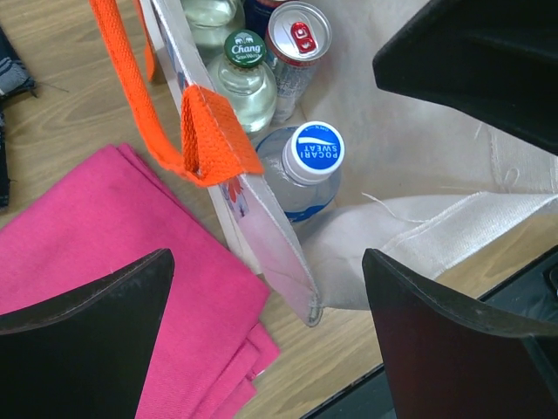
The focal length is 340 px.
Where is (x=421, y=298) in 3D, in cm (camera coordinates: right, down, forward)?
(3.7, 2.3, 9.0)

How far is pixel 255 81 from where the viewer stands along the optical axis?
0.240m

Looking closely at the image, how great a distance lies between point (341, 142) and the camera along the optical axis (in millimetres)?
182

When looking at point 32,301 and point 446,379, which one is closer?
point 446,379

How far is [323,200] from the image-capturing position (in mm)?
217

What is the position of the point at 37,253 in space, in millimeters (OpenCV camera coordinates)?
(-220, 36, 306)

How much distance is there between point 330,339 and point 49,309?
0.334m

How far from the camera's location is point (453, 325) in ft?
0.239

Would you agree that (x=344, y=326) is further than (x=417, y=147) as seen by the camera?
Yes

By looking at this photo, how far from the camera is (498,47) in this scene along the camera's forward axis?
0.264ft

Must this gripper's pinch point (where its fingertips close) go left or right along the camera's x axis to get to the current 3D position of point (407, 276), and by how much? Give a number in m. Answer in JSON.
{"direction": "right", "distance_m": 0.046}

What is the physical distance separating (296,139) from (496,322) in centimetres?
13.0

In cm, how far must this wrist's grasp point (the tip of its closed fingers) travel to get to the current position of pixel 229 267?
20.5

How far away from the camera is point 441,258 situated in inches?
5.83

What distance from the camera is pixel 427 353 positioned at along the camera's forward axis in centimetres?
8.6

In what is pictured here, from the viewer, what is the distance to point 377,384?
1.234ft

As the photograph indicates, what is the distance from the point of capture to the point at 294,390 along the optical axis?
36.1 centimetres

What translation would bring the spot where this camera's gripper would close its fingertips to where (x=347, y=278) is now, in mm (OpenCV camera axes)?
(36, 10, 4)

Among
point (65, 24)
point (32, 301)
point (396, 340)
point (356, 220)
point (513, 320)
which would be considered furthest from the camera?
point (65, 24)

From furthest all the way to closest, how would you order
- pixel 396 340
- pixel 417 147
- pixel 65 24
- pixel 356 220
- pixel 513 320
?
1. pixel 65 24
2. pixel 417 147
3. pixel 356 220
4. pixel 396 340
5. pixel 513 320

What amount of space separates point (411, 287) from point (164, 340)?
0.938ft

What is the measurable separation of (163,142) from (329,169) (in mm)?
131

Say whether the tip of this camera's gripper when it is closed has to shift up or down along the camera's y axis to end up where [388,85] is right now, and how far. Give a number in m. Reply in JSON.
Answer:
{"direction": "up", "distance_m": 0.061}

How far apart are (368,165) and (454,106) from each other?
0.677ft

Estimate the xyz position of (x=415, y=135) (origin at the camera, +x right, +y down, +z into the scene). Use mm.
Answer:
(93, -54, 236)

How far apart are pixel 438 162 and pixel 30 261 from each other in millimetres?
346
